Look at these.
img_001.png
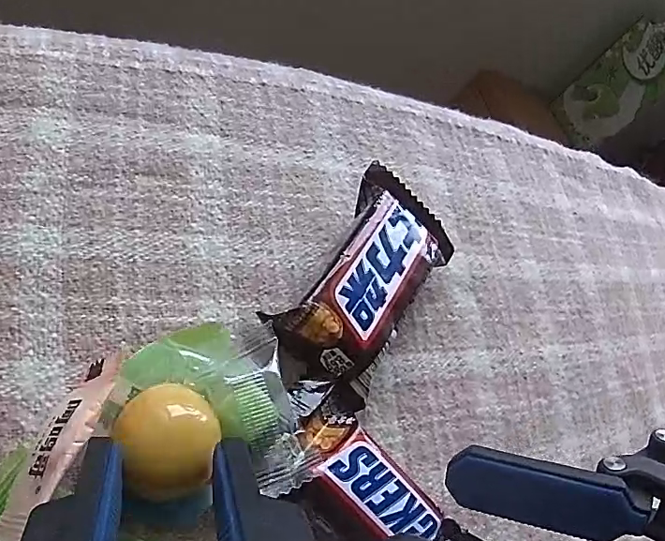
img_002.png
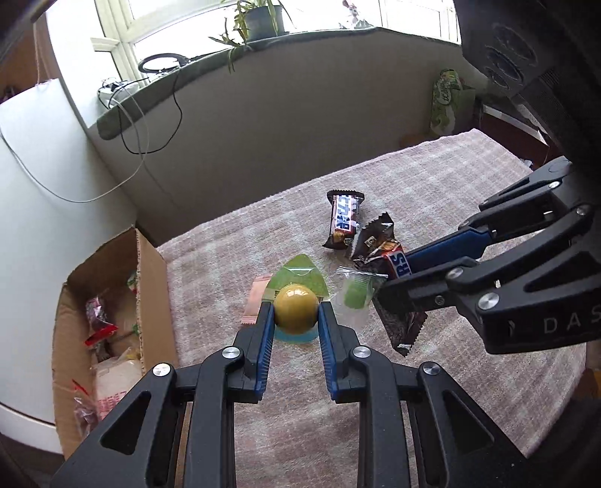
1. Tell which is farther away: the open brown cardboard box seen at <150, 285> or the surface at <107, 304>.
the surface at <107, 304>
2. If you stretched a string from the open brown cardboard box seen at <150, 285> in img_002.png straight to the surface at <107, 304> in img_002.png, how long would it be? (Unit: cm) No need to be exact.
about 13 centimetres
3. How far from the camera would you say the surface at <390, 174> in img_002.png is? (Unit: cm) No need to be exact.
about 28 centimetres
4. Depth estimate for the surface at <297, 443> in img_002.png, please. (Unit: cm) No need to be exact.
about 12 centimetres
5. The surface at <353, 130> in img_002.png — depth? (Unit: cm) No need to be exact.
about 67 centimetres
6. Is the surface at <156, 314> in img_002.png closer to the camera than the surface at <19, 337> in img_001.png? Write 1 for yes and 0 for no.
0
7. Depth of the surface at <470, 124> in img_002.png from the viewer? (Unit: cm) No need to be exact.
about 66 centimetres
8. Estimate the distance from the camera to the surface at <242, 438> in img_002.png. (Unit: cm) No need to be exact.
about 13 centimetres
